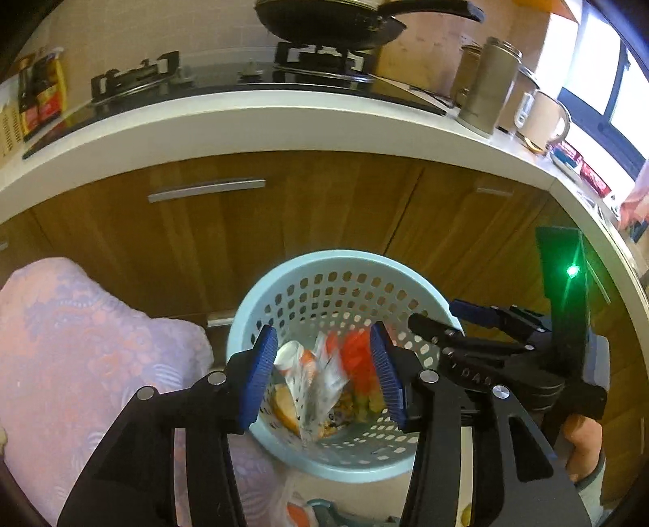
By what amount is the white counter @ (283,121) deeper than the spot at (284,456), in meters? 0.048 m
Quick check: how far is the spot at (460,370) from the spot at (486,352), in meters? 0.023 m
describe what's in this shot A wide-angle kitchen view with black gripper fingers over a perforated basket holding plastic packaging and other items, in front of wooden cabinets and a curved white counter with a stove on it.
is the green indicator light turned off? No, the green light is lit.
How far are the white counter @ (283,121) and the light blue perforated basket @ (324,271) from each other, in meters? 0.189 m
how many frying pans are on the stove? There is one frying pan on the stove.
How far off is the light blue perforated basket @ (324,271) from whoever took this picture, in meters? 0.322 m
